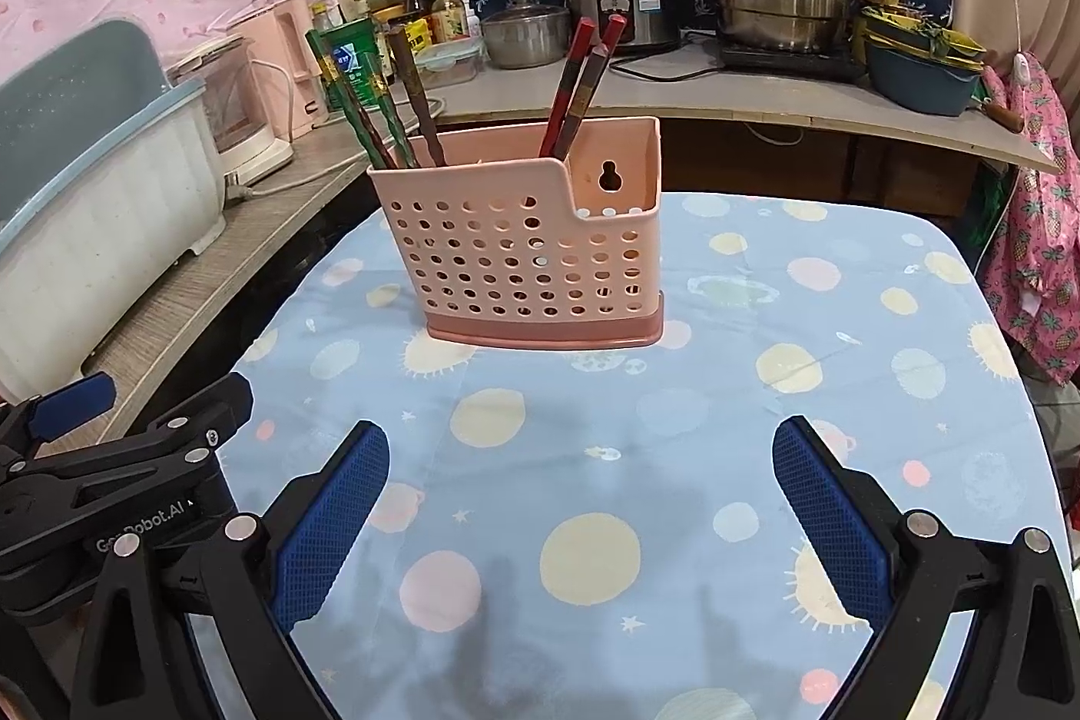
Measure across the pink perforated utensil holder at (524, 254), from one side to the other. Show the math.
Physical size ≈ 15.9 cm
Edges: (513, 125), (519, 347)
Size in pixels = √((519 - 513)² + (347 - 125)²) = 222 px
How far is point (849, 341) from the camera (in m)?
0.31
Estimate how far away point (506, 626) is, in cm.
19.5
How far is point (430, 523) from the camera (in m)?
0.24
